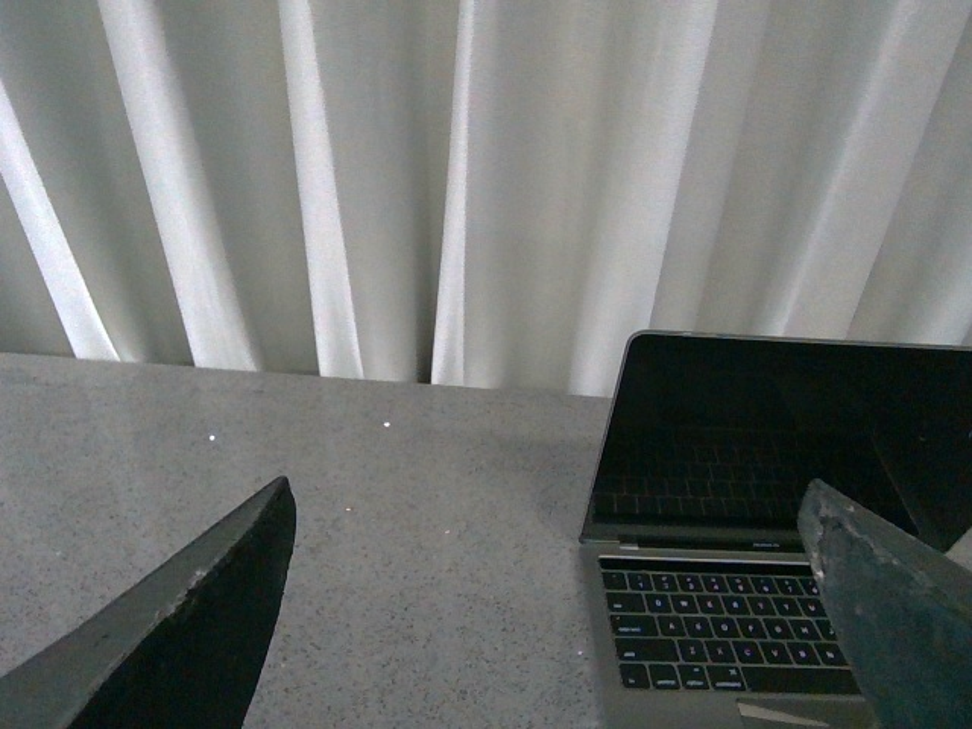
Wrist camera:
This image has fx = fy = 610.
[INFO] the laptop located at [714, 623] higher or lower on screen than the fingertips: Lower
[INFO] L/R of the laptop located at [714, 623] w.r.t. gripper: Right
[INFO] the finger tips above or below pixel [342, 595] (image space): Above
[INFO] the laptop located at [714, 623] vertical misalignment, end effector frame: Down by 0.295 metres
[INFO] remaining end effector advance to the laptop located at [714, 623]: 0.202 metres
